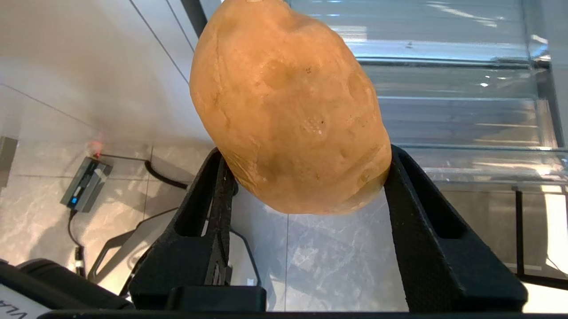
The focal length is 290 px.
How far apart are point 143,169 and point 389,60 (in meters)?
1.12

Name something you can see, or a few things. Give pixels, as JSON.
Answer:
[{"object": "small box", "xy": [84, 184]}, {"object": "potato", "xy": [288, 111]}]

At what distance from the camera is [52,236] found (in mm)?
1215

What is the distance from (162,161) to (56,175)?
0.48 metres

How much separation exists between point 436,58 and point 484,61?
0.244 ft

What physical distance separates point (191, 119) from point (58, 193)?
809mm

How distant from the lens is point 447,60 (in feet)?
1.49

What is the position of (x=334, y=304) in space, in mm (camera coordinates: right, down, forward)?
(196, 568, 1122)

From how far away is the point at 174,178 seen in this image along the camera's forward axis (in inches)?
48.38

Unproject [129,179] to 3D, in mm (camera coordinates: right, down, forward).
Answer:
(-676, 82, 1234)

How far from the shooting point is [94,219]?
1219 mm

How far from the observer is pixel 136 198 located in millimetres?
1224

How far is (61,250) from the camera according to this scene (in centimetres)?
120.8

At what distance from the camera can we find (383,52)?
455 mm

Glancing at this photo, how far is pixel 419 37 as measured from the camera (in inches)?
17.20
